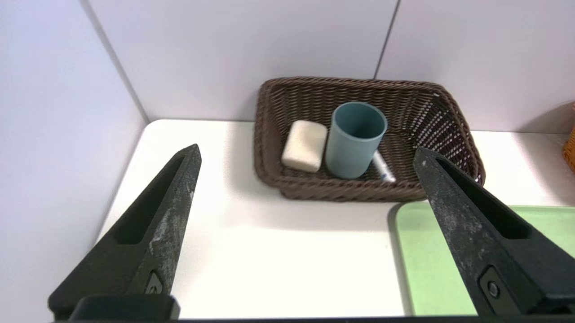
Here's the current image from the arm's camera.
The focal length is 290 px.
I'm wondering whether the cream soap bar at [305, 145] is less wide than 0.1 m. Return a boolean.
True

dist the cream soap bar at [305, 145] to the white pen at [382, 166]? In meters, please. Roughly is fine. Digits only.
0.14

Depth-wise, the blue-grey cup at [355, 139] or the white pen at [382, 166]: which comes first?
blue-grey cup

